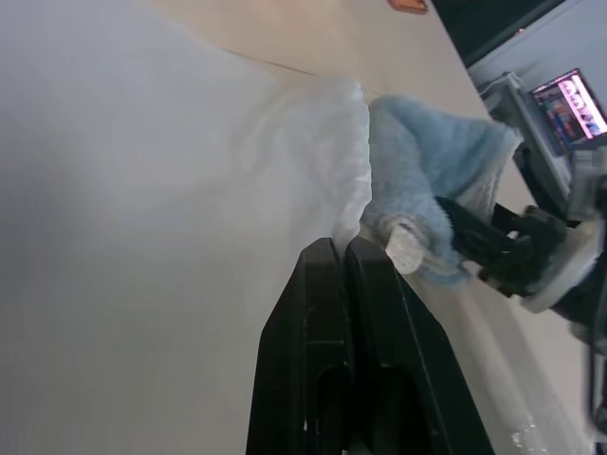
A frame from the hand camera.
| pixel (418, 159) z-depth | 25.1 centimeters. |
| range to pixel (359, 327) | 6.4 centimeters. |
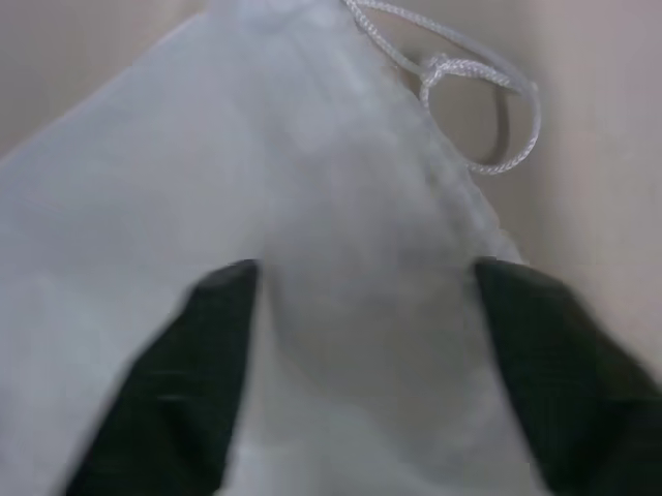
| pixel (542, 36) z-depth | 12.6 centimeters. |
| range to pixel (413, 44) | 12.5 centimeters. |
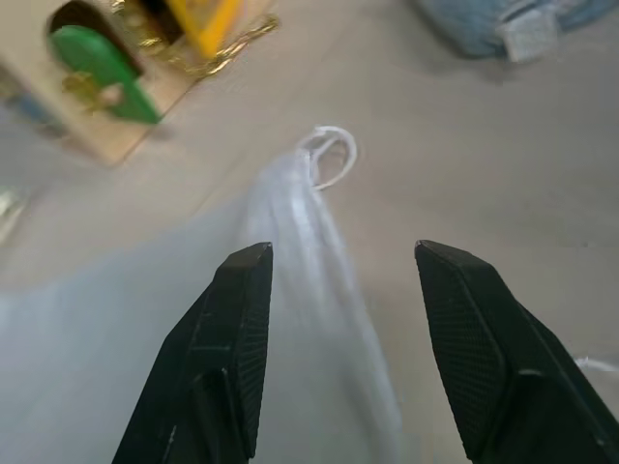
| pixel (200, 154) z-depth | 28.0 centimeters. |
| range to pixel (258, 317) | 7.8 centimeters. |
